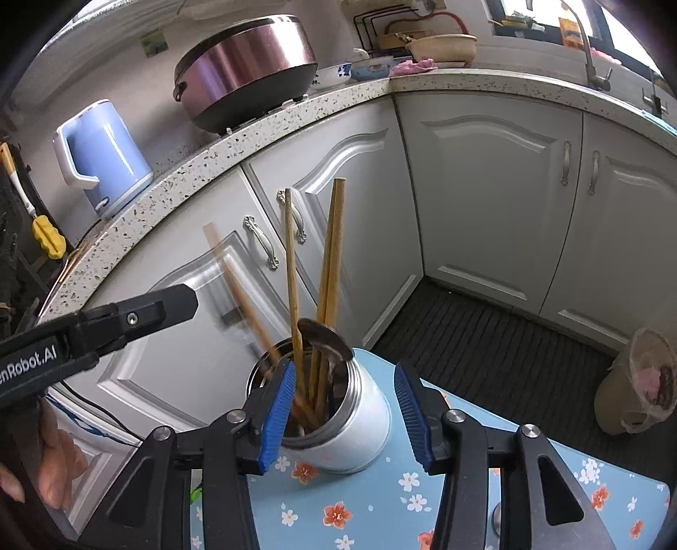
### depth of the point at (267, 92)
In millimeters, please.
Roughly 353 millimeters.

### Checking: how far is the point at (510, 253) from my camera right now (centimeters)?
Roughly 62.6 centimeters.

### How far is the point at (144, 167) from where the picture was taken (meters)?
Roughly 0.360 meters.

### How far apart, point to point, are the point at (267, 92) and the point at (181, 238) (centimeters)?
Roughly 31.4 centimeters.

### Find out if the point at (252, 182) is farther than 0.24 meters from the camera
Yep.

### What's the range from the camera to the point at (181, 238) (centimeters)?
Roughly 29.7 centimeters.

